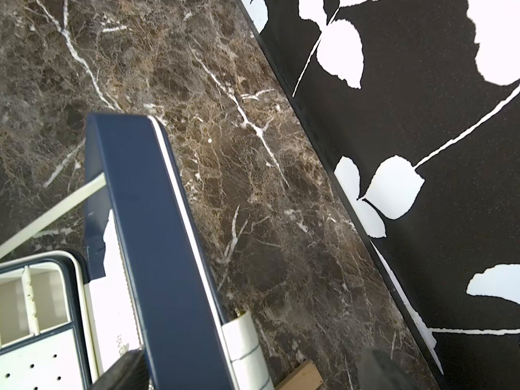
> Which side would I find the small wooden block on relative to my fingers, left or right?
Right.
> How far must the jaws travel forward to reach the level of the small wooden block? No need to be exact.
Around 12 centimeters.
